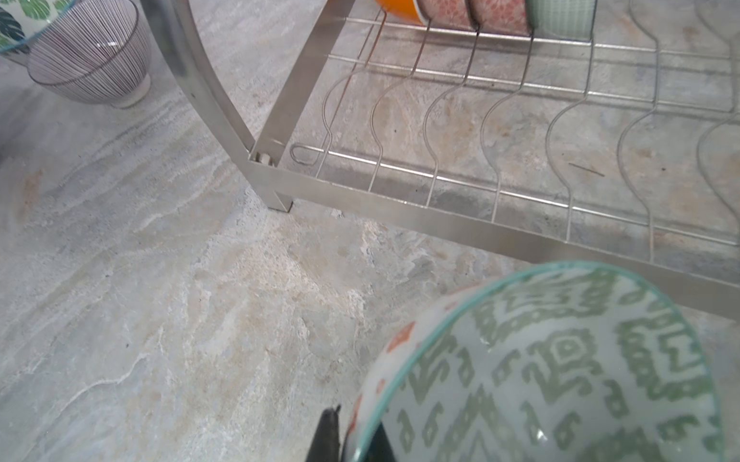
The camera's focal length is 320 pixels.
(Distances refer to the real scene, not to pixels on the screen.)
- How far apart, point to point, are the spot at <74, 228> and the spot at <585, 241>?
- 41.6 centimetres.
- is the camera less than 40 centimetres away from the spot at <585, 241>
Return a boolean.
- True
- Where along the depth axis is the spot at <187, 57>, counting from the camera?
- 14.5 centimetres.
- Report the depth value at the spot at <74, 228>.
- 27.8 centimetres.
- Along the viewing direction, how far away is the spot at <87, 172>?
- 30.5 centimetres.
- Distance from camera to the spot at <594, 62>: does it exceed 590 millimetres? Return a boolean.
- False
